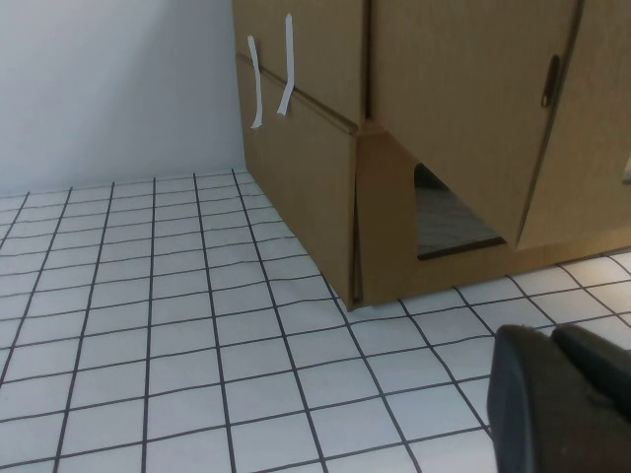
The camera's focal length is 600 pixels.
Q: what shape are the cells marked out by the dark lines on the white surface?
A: roughly square
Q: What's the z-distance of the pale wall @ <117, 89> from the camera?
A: 67.3 centimetres
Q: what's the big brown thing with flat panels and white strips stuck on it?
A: a cardboard cabinet-like structure
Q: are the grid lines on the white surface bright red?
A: no, they're black
